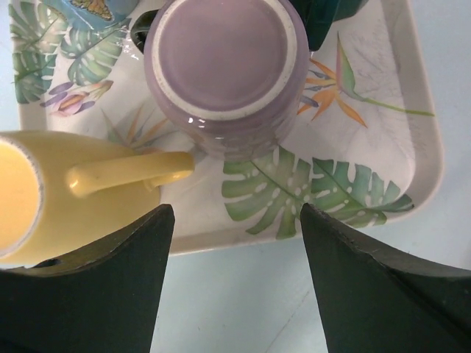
(1) What's the sideways correction so the jaws line up with the yellow mug @ [72, 187]? Roughly is fine. Say it as you would aloud.
Solution: left: eight centimetres
(2) Check whether the leaf-print tray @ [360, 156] sits less than 5 centimetres away from the jaw tips.
Solution: no
(3) Tell me which way, left or right, the TCP should go for the blue butterfly mug @ [96, 15].
Solution: left
(4) What's the forward offset of the blue butterfly mug @ [96, 15] from the fingertips along the tool axis? Roughly is fine. Say it as you would aloud.
Solution: fifteen centimetres
